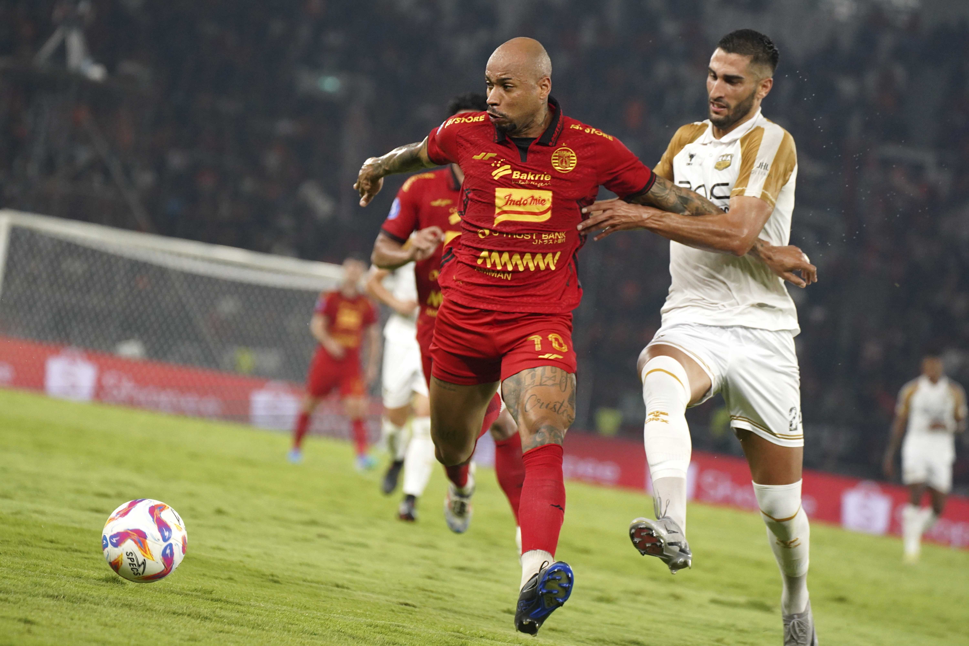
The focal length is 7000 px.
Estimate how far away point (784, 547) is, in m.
20.027
